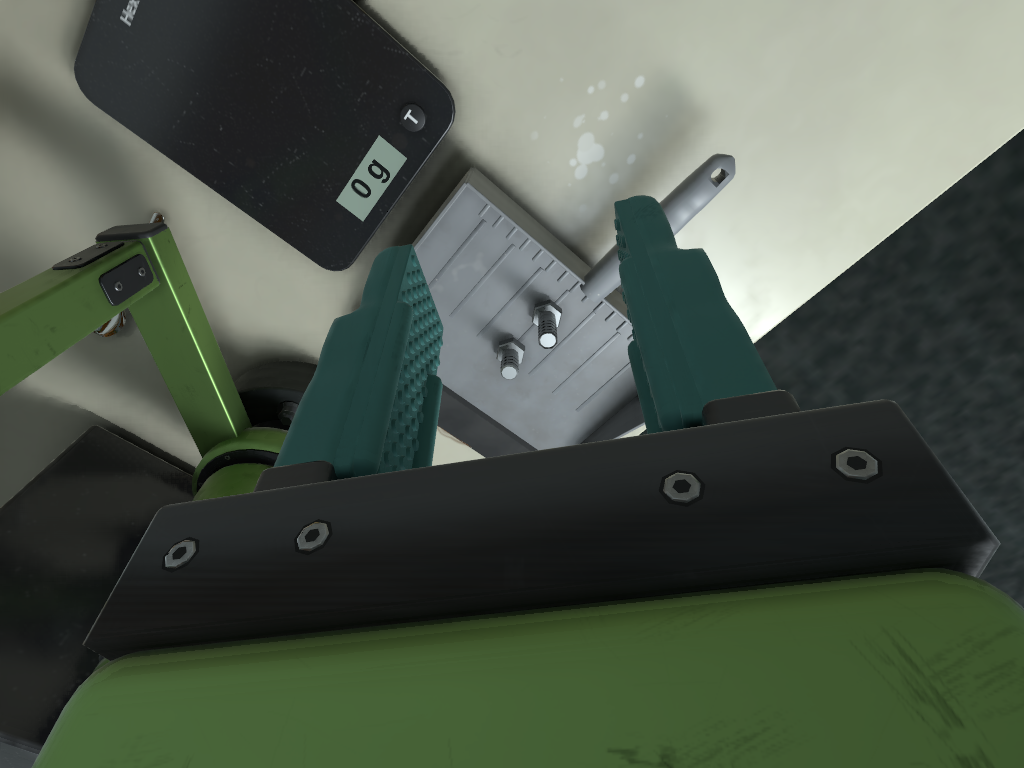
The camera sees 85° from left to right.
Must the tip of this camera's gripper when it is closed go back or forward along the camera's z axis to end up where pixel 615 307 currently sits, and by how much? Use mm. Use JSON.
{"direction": "forward", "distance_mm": 280}

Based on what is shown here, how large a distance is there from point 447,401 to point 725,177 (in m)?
0.301

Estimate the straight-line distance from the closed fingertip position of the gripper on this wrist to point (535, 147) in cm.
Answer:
30.1

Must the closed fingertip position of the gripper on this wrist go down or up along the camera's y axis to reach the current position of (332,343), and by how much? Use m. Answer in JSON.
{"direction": "down", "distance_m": 0.022}

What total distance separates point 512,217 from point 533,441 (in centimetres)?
23.6

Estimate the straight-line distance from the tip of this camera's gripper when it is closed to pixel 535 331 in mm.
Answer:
343

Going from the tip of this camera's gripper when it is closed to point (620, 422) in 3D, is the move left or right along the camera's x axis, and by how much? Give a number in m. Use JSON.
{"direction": "right", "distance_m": 0.098}

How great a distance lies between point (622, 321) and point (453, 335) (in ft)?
0.485

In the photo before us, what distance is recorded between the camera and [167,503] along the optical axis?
1.809ft

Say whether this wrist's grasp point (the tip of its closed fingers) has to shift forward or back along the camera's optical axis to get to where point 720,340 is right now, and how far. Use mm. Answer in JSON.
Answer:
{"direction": "back", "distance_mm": 59}

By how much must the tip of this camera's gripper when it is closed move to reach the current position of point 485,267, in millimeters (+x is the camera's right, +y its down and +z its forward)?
(-24, -65, 312)

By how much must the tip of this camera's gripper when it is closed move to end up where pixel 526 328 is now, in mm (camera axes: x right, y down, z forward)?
(10, -18, 341)

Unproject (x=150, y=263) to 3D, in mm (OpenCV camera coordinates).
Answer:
(-241, -80, 375)

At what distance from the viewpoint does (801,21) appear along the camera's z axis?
36.7 centimetres

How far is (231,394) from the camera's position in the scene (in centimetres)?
45.4

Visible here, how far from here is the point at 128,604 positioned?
66 mm

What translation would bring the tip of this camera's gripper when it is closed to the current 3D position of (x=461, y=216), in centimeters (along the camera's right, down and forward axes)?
(-4.2, -10.1, 29.1)

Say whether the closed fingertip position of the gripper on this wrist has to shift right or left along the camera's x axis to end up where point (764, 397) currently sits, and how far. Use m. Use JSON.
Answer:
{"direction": "right", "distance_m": 0.033}

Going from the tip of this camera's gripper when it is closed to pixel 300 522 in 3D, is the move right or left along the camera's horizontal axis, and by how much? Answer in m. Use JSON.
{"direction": "left", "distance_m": 0.029}

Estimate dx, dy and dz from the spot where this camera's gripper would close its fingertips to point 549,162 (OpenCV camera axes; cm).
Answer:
(2.5, -13.4, 26.9)
